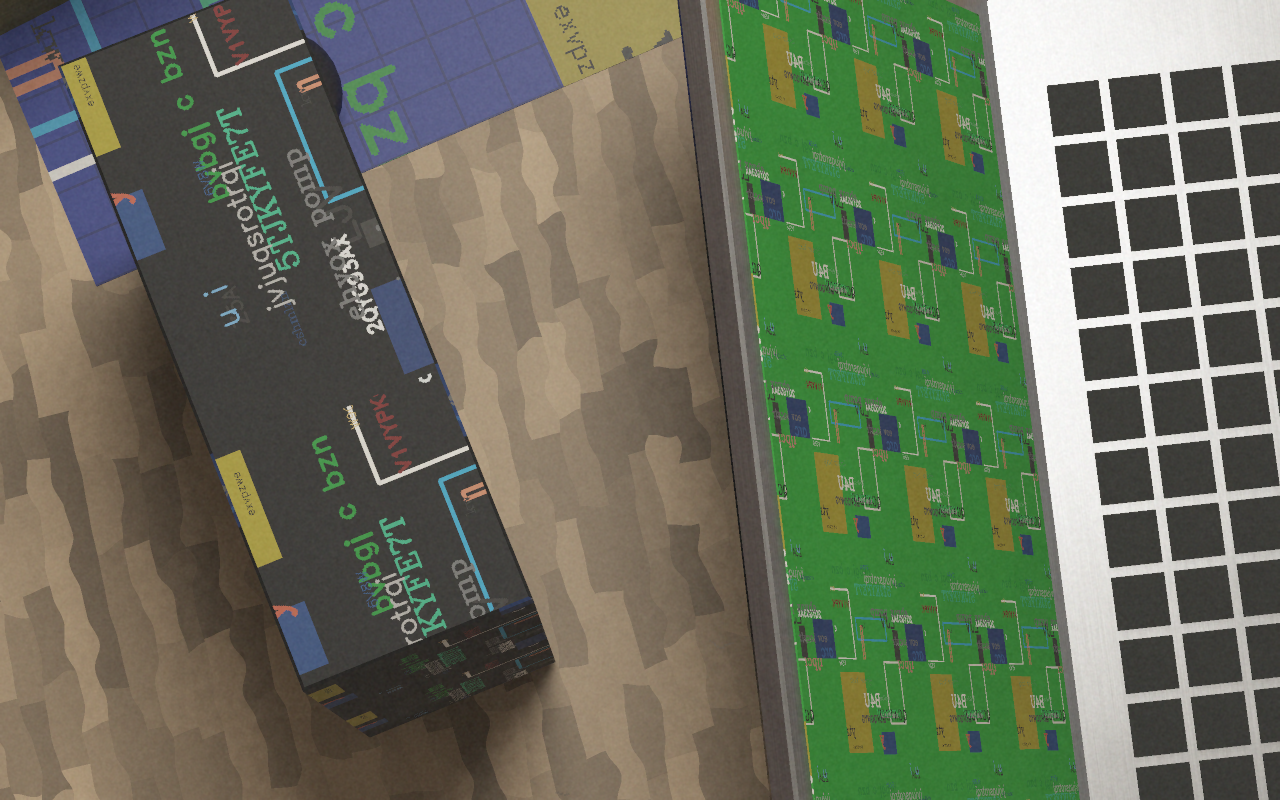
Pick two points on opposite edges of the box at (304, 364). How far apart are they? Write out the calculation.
True size: about 6.0 cm
Opposite edges: (192, 409), (419, 320)
Apparent size = sqrt((419 - 192)^2 + (409 - 320)^2) = 244 px
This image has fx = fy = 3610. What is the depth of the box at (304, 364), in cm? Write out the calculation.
Depth = focal length * true size / apparent size = 3610 * 6.0 / 244 = 88.8 cm
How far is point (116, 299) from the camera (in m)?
1.109
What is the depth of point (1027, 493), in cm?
107.0
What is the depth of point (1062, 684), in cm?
106.9
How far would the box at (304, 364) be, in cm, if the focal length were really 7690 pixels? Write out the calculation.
Depth = focal length * true size / apparent size = 7690 * 6.0 / 244 = 189.1 cm
